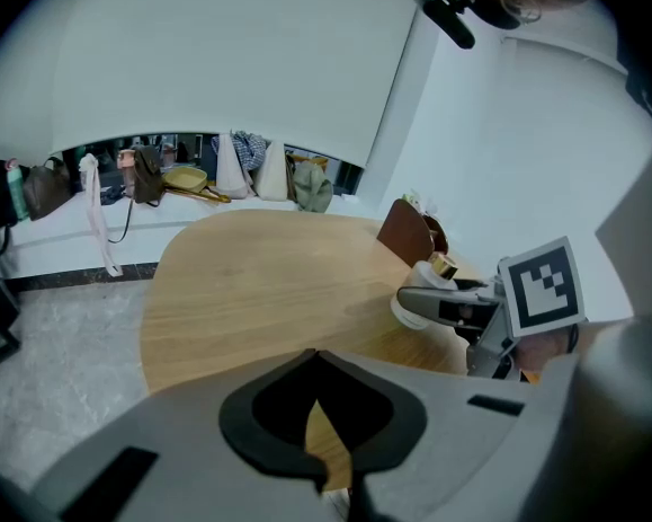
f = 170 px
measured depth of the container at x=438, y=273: 190 millimetres
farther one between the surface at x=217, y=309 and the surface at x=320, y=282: the surface at x=320, y=282
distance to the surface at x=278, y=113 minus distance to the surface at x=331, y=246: 285 millimetres
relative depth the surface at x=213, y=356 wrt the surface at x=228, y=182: -427 millimetres
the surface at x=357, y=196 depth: 1154 millimetres
